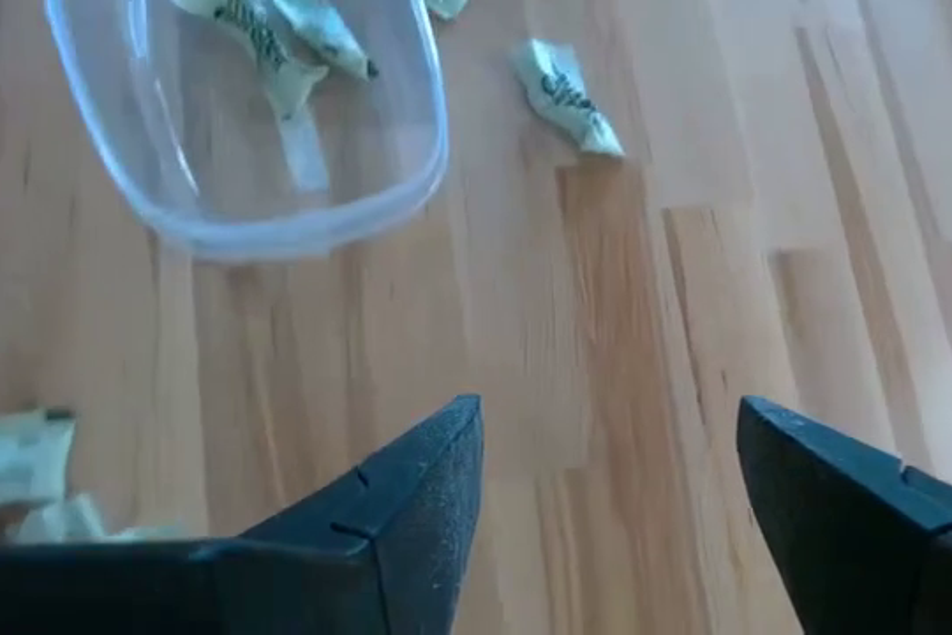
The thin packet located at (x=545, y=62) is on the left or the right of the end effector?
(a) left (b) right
a
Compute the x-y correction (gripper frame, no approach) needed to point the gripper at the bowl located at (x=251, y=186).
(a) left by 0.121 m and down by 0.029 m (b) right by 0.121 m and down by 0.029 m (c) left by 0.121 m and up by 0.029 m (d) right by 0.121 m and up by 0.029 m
c
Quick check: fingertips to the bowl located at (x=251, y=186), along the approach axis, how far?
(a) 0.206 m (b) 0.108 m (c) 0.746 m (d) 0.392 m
b
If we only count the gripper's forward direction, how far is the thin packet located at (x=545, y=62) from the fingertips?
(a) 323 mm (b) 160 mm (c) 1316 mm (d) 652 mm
b
